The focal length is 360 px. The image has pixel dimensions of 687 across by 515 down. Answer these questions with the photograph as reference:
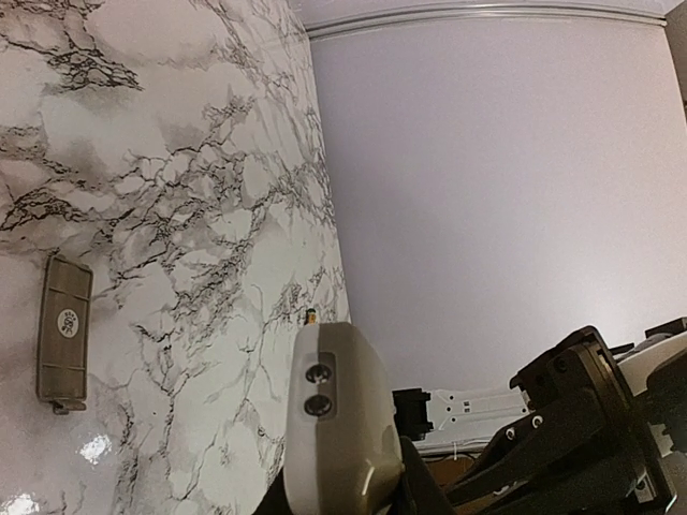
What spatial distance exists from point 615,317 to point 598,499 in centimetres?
81.0

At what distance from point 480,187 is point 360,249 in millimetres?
286

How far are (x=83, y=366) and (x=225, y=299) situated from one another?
139 millimetres

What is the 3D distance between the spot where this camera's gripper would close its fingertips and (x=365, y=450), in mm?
43

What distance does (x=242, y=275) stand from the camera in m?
0.283

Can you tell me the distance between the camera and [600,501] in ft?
0.316

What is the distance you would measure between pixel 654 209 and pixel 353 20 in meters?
0.829

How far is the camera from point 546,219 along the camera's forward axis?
699 mm

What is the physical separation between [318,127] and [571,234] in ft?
1.922

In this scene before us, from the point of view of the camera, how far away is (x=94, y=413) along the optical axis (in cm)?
11.8

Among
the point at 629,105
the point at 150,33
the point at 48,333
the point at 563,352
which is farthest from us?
the point at 629,105

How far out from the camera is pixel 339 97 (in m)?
0.723

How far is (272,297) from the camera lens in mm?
342

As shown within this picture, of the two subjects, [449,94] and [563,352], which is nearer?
[563,352]

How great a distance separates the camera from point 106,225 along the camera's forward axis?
143 millimetres

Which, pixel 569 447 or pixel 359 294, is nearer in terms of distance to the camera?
pixel 569 447

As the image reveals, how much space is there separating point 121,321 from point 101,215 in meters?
0.051

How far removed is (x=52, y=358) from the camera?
10.1cm

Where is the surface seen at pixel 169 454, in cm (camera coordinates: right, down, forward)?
(-9.6, 10.0, 15.8)

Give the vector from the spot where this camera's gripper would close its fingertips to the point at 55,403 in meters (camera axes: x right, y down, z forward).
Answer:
(-0.113, 0.000, 0.006)

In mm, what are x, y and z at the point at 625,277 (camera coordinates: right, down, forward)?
(650, 29, 686)

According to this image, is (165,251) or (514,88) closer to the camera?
(165,251)

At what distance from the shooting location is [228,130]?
0.282 meters

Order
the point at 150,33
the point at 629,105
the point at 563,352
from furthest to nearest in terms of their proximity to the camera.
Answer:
the point at 629,105 → the point at 150,33 → the point at 563,352

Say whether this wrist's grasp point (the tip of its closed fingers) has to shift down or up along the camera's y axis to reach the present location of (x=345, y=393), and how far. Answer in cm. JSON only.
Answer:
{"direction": "up", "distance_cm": 2.9}

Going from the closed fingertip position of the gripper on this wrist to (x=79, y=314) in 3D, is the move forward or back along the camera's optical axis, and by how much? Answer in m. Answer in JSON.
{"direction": "forward", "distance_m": 0.027}

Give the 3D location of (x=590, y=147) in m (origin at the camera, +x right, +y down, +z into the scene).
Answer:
(0.541, -0.264, 0.661)
